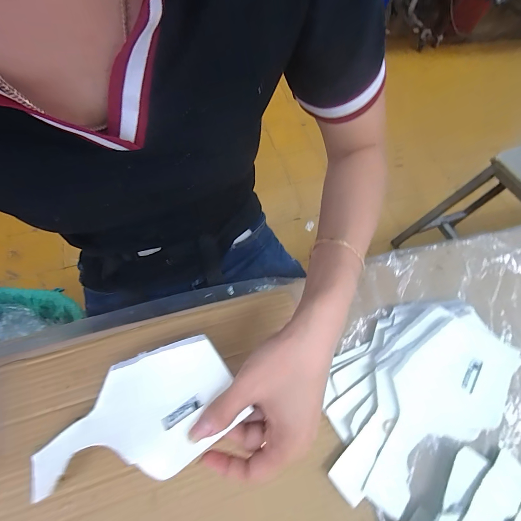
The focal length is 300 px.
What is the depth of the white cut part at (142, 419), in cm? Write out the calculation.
Opposite edges: (30, 495), (229, 370)
True size: about 19.1 cm
Apparent size = sqrt((229 - 30)^2 + (495 - 370)^2) = 235 px
Depth = focal length * true size / apparent size = 300 * 19.1 / 235 = 24.4 cm
